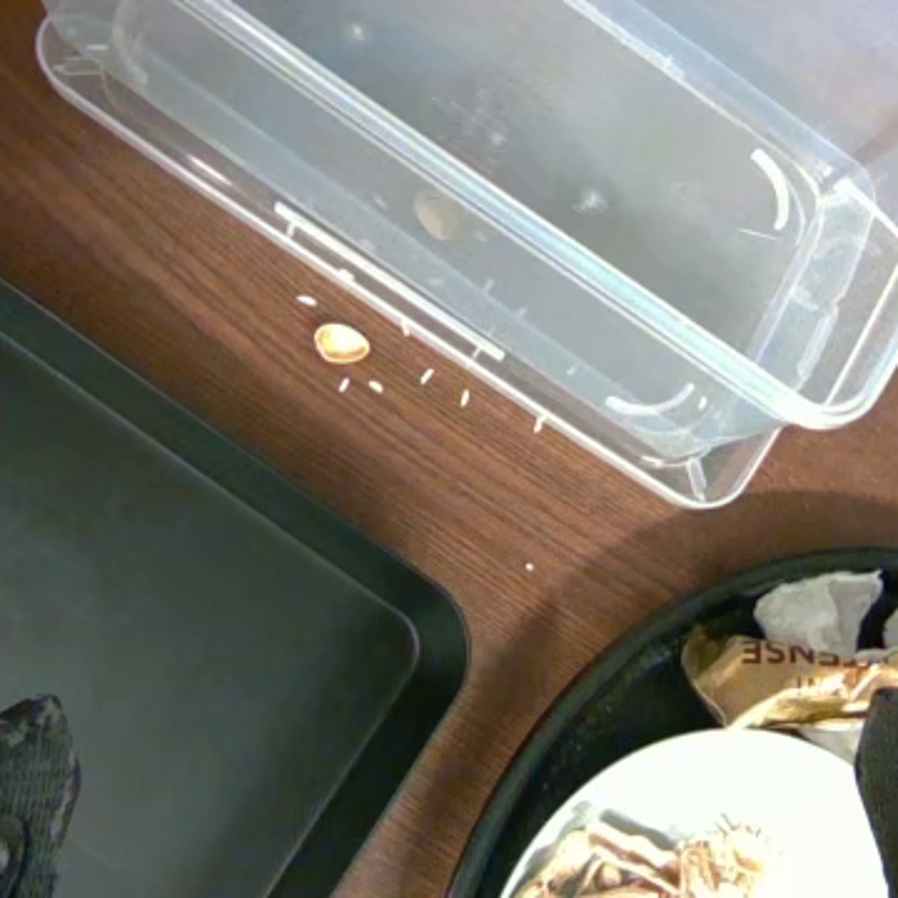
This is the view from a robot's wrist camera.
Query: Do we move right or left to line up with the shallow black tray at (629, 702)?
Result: Right.
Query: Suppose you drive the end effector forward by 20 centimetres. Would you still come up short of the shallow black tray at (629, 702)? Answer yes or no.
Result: No.
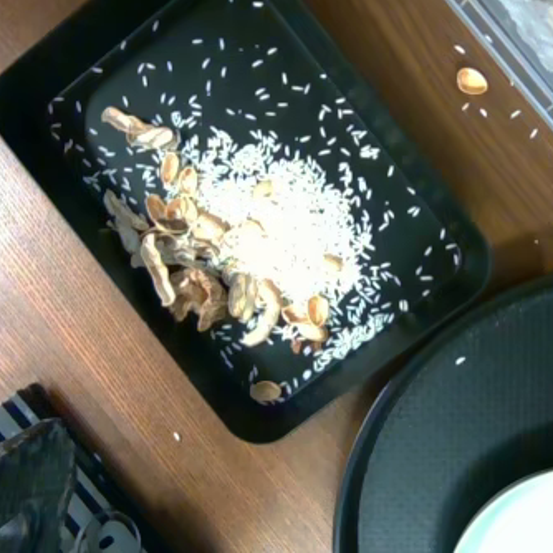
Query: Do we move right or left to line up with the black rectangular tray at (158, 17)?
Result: Left.
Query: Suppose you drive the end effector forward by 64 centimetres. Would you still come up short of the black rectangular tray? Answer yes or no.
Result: No.
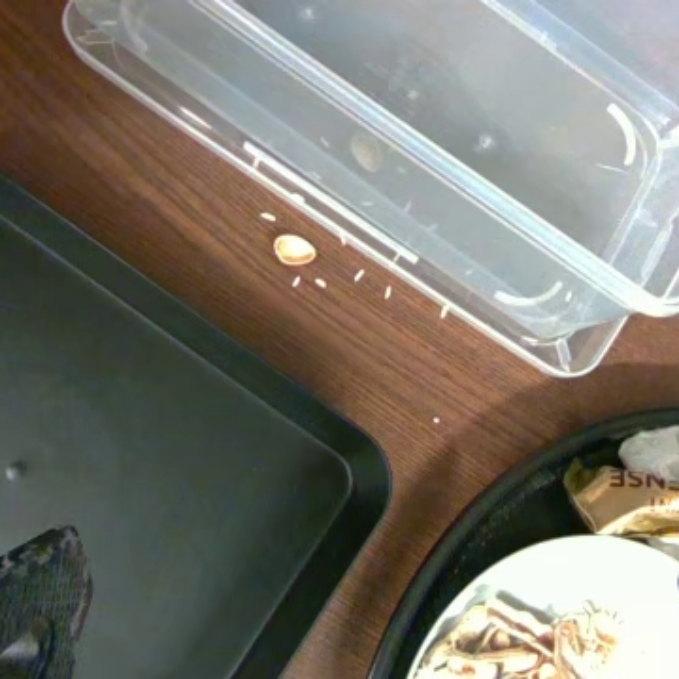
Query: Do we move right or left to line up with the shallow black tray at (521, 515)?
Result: Right.
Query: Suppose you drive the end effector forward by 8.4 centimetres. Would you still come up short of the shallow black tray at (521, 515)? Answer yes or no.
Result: Yes.
